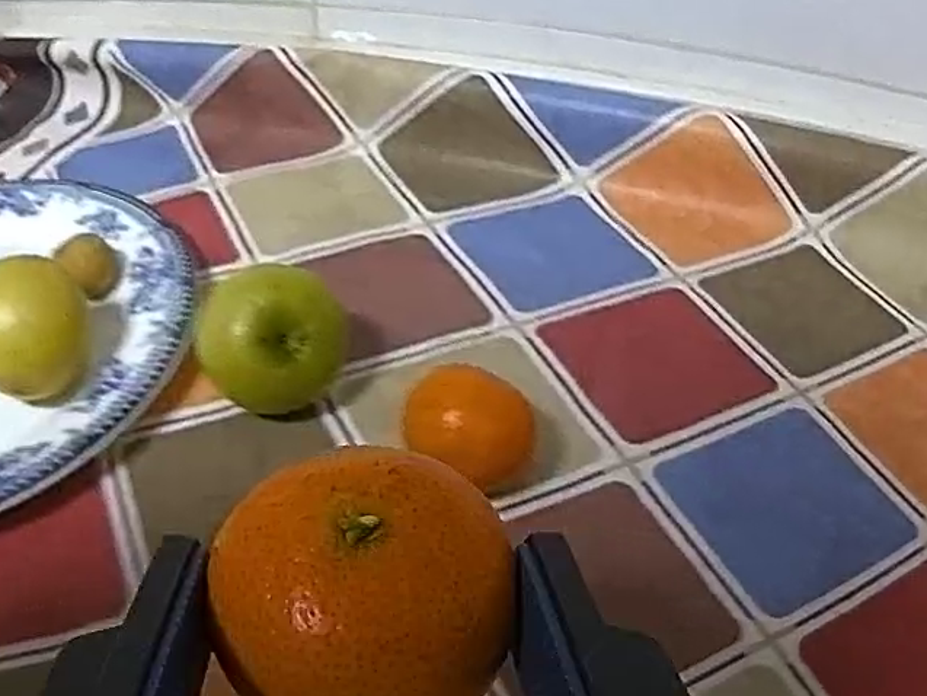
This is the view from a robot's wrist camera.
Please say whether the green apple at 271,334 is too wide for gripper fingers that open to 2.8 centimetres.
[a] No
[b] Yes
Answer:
[b]
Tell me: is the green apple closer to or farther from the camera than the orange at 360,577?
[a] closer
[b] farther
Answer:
[b]
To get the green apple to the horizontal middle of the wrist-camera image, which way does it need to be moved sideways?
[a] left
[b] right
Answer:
[b]
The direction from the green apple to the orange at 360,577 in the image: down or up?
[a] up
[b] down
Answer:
[b]
